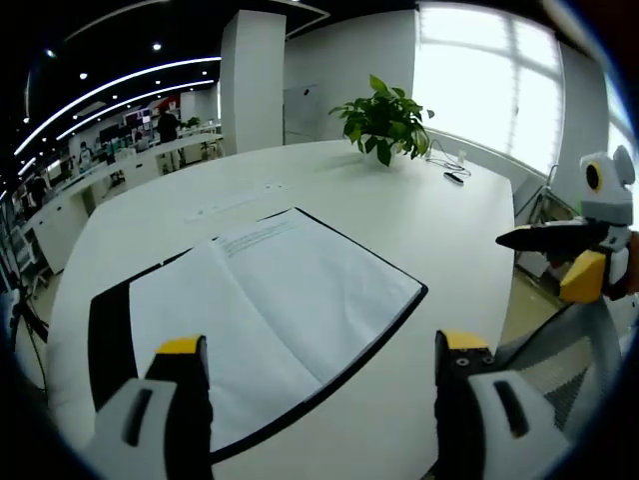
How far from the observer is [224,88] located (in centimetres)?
210.5

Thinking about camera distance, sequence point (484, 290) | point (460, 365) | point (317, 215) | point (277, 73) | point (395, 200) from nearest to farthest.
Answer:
point (460, 365), point (484, 290), point (317, 215), point (395, 200), point (277, 73)

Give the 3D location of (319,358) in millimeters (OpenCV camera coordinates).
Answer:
(-2, 116, 183)

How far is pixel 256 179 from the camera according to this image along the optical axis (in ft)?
2.039

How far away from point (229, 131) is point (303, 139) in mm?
1290

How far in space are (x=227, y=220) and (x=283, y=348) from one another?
0.313 meters

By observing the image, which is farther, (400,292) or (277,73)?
(277,73)

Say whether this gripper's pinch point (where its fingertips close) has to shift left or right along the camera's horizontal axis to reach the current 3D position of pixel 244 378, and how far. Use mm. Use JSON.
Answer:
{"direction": "left", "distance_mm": 79}

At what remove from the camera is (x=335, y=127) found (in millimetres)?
2790

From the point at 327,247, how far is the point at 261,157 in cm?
73.9

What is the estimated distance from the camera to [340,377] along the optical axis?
0.176 m

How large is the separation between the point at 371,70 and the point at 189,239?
288.4 cm

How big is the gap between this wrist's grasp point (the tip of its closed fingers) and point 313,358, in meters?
0.090

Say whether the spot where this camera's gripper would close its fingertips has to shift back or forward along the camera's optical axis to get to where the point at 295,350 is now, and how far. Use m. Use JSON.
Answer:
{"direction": "forward", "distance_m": 0.075}

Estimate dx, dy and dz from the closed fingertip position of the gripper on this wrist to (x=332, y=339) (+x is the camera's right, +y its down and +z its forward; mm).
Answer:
(8, 45, 85)

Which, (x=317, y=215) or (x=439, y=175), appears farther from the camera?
(x=439, y=175)

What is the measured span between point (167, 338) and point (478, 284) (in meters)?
0.463

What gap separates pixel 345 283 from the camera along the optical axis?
0.874 ft

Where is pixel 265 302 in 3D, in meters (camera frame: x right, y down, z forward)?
(-0.068, 0.075, 0.238)

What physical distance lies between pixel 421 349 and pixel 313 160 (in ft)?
2.609

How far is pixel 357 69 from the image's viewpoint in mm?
2122

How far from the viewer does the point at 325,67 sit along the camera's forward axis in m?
2.426

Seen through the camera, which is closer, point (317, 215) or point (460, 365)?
point (460, 365)

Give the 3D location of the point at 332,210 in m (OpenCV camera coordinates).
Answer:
(0.024, -0.064, 0.456)

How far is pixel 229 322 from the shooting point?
21.2cm

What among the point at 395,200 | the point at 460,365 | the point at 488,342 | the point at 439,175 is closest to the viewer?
the point at 460,365

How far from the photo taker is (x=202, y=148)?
3980 mm
